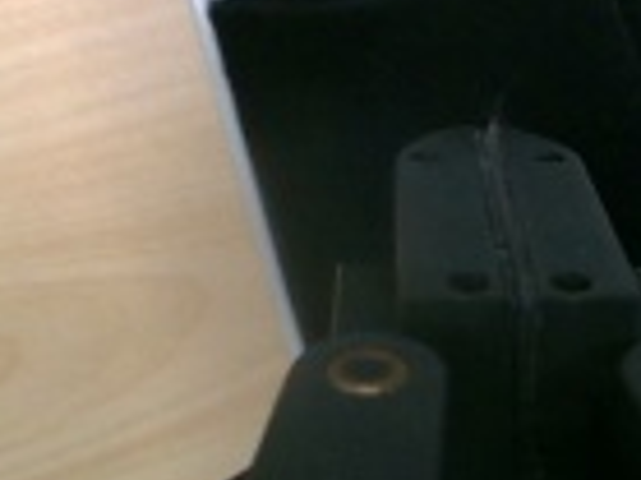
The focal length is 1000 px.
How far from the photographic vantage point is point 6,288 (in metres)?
0.24

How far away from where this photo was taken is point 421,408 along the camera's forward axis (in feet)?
0.22

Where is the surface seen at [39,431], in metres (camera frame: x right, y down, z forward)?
(-0.067, 0.045, 0.251)

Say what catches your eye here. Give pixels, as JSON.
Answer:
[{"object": "black cloth", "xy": [454, 90]}]

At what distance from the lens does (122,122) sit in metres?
0.23

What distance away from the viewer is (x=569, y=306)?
7.8 centimetres

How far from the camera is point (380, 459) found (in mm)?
64

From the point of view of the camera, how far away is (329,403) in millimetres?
70

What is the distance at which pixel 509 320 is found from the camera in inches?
3.11

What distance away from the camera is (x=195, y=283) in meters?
0.24
